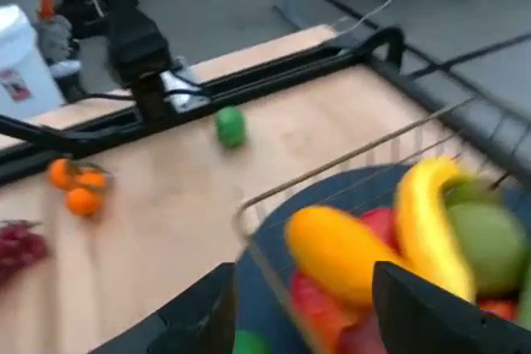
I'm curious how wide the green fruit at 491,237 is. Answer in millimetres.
50 millimeters
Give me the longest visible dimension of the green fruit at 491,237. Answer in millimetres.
72 millimeters
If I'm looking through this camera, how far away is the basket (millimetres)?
496 millimeters
